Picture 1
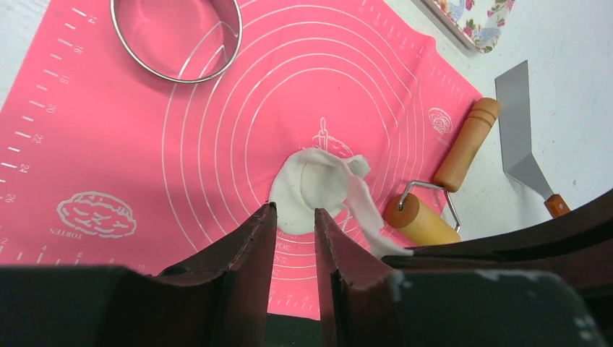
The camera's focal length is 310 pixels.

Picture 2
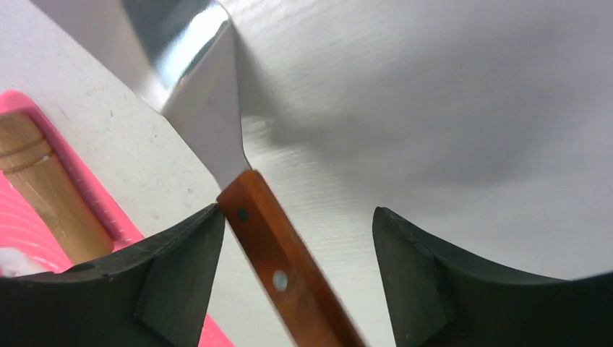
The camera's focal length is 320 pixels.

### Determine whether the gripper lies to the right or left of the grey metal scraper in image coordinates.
right

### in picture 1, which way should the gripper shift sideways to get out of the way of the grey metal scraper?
left

